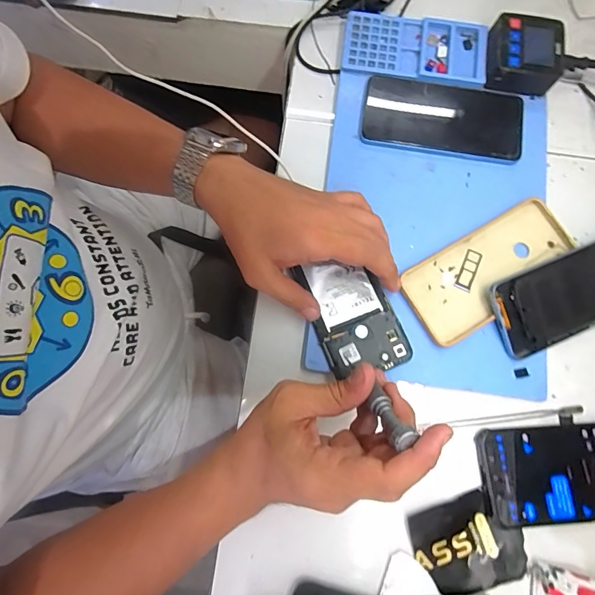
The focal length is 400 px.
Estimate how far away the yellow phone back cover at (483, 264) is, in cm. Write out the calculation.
Opposite edges: (417, 318), (561, 225)
Physical size ~ 16.3 cm
Size in the image = sqrt((561 - 417)**2 + (318 - 225)**2) = 171 px
Depth = focal length * physical size / size in the image = 400 * 16.3 / 171 = 38.1 cm
